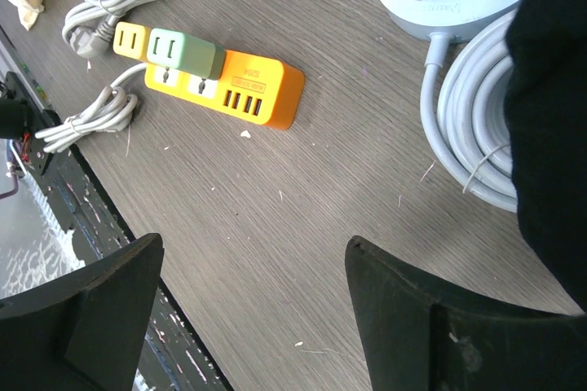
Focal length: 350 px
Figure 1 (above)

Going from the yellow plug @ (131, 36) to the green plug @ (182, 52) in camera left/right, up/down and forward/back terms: 1.9 in to the right, 1.1 in down and 1.3 in back.
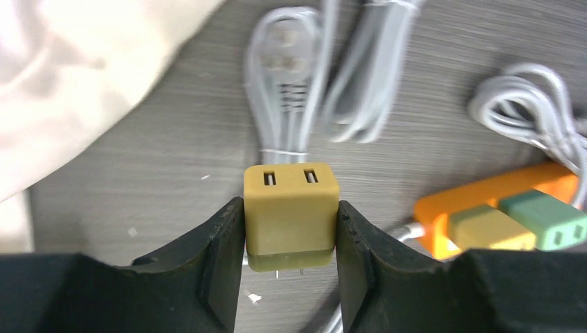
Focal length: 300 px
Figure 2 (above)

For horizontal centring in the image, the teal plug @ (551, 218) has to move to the left.
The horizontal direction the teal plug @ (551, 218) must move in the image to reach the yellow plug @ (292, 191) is left.
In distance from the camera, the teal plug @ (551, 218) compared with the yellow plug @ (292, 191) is farther.
